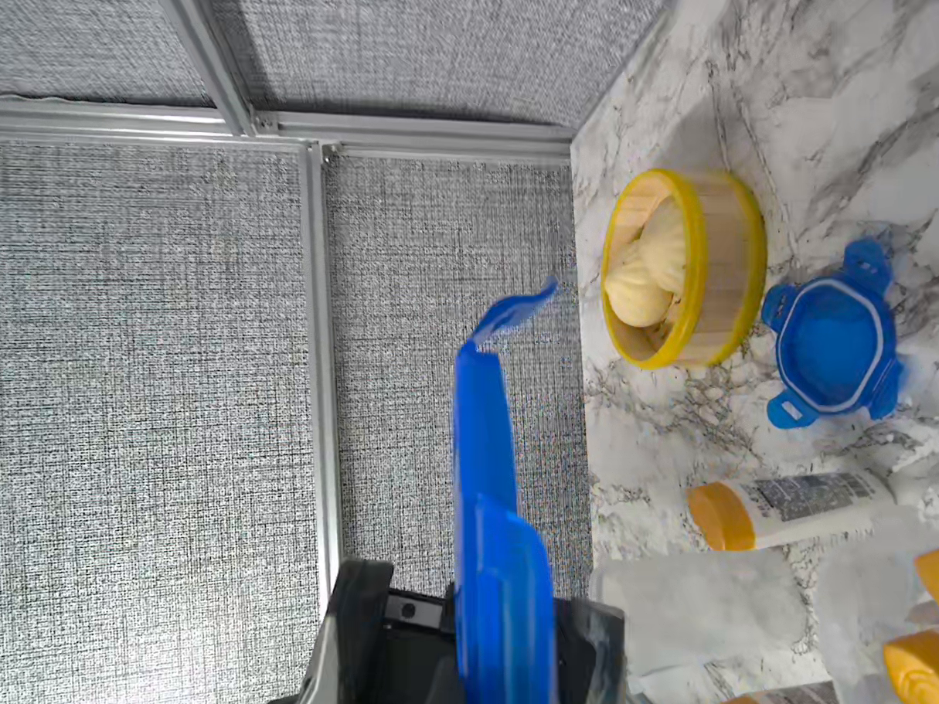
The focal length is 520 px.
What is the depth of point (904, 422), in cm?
30.3
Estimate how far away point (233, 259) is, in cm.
75.3
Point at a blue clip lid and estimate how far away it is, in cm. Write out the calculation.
Location: (827, 317)
Opposite edges: (777, 338), (894, 326)
Apparent span = √((894 - 777)² + (338 - 326)²) = 118 px
Physical span ≈ 7.9 cm
Distance = focal length × physical span / apparent span = 520 × 7.9 / 118 = 34.8 cm
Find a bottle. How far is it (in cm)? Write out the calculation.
Location: (754, 513)
Opposite edges: (694, 519), (892, 504)
Apparent span = √((892 - 694)² + (519 - 504)²) = 199 px
Physical span ≈ 12.0 cm
Distance = focal length × physical span / apparent span = 520 × 12.0 / 199 = 31.4 cm
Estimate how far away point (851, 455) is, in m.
0.339
